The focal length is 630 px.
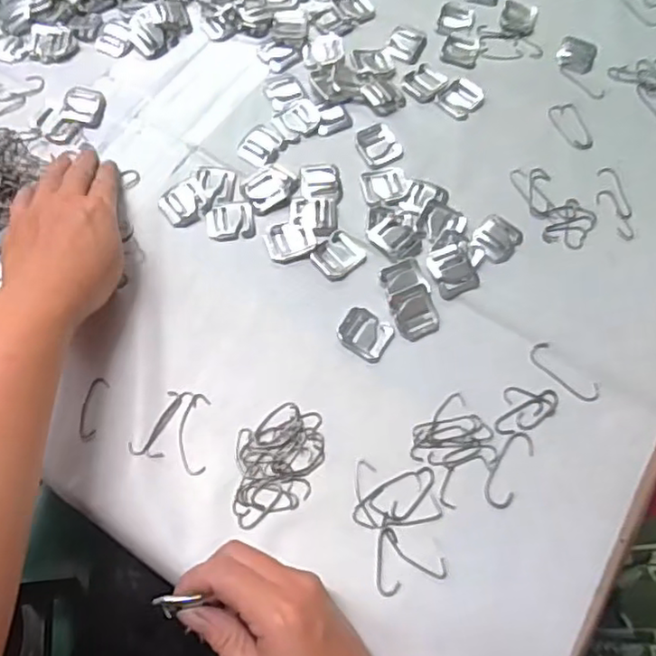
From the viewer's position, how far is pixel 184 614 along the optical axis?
32.2 cm

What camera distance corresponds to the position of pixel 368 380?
0.425 m

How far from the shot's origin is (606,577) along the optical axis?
0.391 meters

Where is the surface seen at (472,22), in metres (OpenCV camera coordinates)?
(0.127, -0.273, 0.565)

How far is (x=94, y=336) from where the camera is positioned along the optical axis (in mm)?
417

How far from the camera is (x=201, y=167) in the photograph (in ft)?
1.567

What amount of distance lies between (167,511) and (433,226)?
275 mm

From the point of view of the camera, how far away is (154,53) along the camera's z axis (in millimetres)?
522

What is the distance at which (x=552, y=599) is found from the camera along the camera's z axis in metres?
0.381

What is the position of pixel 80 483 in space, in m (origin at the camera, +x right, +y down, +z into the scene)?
(-0.156, 0.098, 0.385)

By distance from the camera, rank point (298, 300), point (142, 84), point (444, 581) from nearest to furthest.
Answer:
1. point (444, 581)
2. point (298, 300)
3. point (142, 84)

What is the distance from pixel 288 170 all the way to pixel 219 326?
14.1 centimetres

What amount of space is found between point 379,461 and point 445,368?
0.080 meters

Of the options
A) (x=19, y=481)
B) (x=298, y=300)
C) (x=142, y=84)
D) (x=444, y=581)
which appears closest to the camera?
(x=19, y=481)

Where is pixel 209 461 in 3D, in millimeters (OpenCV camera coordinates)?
(-76, 85, 395)

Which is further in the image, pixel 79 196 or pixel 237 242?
pixel 237 242

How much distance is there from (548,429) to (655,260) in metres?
0.160

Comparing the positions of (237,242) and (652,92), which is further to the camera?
(652,92)

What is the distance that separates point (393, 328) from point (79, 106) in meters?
0.308

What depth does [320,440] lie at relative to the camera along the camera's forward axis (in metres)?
0.405

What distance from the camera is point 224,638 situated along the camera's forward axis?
319mm

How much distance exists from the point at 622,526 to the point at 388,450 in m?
0.151
